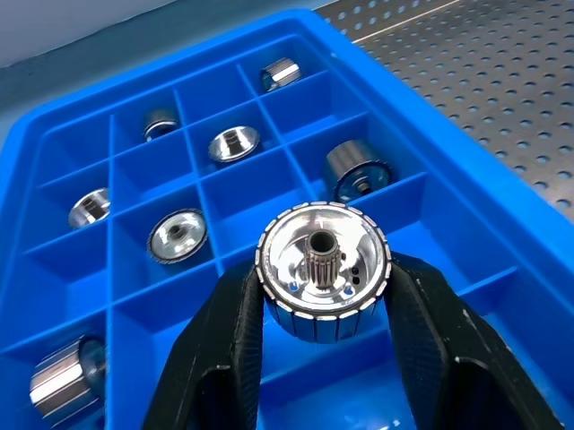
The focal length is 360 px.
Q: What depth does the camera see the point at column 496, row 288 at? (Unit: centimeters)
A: 12.8 cm
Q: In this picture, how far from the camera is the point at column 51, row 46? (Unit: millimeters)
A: 480 mm
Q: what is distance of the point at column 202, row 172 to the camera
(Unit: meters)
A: 0.217 m
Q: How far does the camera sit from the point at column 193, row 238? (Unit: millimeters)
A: 187 mm
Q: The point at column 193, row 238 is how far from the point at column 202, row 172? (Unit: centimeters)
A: 5.0 cm
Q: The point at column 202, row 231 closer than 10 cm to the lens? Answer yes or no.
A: no
